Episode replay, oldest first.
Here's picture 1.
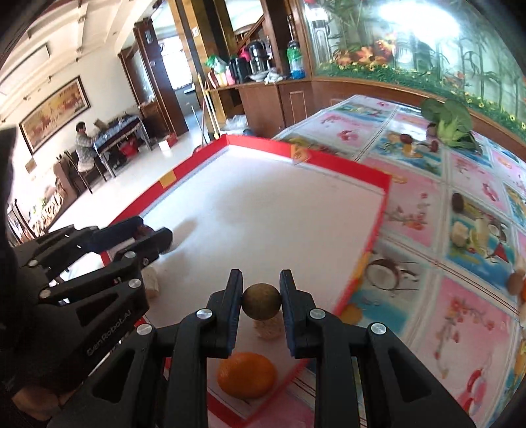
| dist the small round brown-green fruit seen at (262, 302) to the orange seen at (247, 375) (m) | 0.046 |
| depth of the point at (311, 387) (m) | 0.097 |
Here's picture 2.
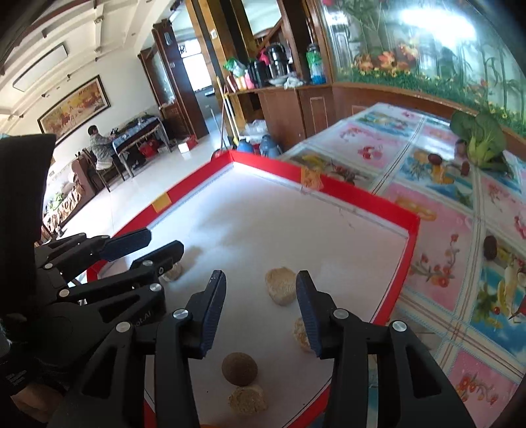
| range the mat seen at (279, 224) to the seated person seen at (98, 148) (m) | 3.611 |
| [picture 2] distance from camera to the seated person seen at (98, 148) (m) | 2.343 |
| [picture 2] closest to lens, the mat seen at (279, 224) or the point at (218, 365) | point at (218, 365) |
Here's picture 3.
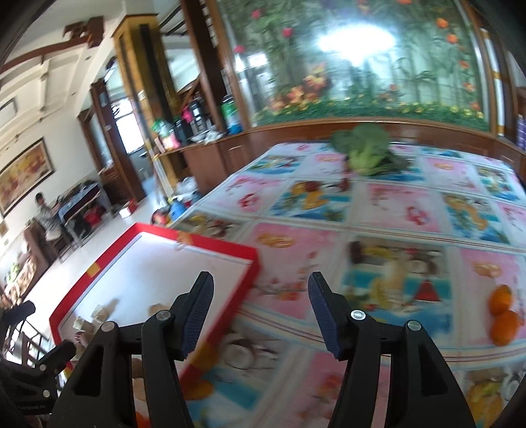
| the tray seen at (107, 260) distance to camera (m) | 0.273 |
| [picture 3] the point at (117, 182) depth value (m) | 3.075 |
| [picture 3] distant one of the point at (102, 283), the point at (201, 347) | point at (102, 283) |
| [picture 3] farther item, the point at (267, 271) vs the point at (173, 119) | point at (173, 119) |
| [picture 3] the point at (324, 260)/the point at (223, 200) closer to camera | point at (324, 260) |
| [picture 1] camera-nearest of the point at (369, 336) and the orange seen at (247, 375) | point at (369, 336) |
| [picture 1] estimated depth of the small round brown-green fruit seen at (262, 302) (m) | 0.106 |
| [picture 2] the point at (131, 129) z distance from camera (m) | 2.737 |
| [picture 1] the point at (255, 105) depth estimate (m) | 1.430 |
